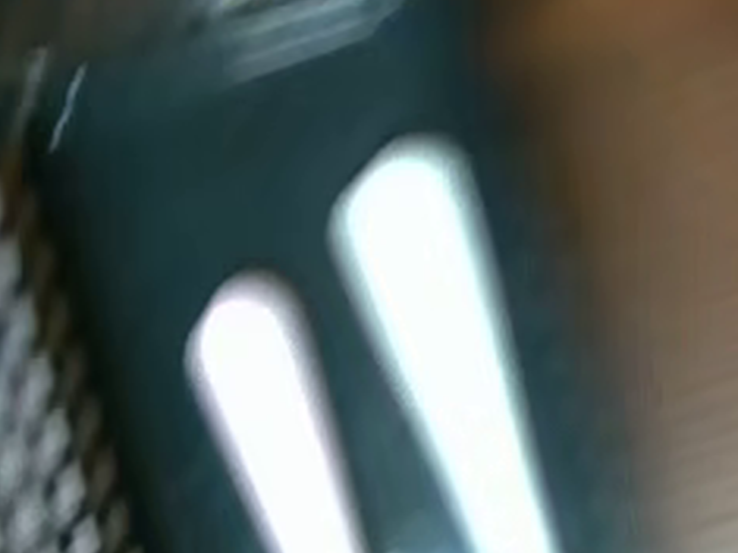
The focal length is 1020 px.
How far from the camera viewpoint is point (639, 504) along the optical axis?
239 millimetres

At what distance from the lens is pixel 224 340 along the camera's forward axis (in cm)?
25.4

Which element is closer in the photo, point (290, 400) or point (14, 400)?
point (14, 400)

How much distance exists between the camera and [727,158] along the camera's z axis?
229 millimetres

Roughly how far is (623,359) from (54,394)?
13.3 cm

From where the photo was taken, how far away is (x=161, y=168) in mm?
254

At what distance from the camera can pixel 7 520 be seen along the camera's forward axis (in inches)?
8.31

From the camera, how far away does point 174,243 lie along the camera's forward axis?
0.835ft

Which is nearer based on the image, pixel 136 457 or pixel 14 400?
pixel 14 400

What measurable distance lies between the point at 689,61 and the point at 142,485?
167 millimetres

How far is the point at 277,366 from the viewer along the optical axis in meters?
0.252

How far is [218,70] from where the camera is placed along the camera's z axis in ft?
0.815

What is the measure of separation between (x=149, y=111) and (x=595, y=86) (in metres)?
0.106

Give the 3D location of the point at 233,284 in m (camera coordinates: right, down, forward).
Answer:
(-0.033, 0.002, 0.252)

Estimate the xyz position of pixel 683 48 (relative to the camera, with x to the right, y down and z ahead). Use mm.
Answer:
(70, -50, 229)

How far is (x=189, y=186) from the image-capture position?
252 mm

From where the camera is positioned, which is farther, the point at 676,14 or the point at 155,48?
the point at 155,48

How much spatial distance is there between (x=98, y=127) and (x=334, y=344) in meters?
0.078

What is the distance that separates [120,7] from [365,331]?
97mm

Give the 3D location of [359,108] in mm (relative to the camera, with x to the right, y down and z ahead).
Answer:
(-2, -39, 242)

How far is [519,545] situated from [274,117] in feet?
0.387
